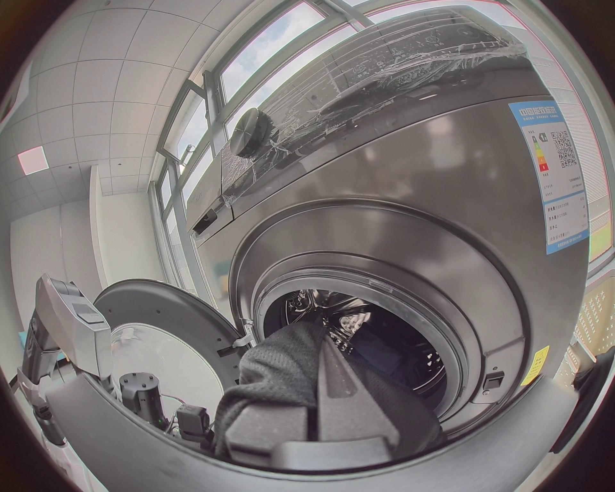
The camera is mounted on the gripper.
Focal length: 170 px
Q1. i need the depth for point (373, 291)
[a] 25.4 cm [b] 13.8 cm
A1. b

Q2. How distant is point (390, 143) from point (338, 161)?
[a] 6.9 cm [b] 2.7 cm [c] 4.3 cm [d] 11.0 cm
A2. c

Q3. Give the 3D distance separating point (261, 113) and point (373, 291).
[a] 12.0 cm [b] 21.3 cm [c] 6.8 cm
A3. b

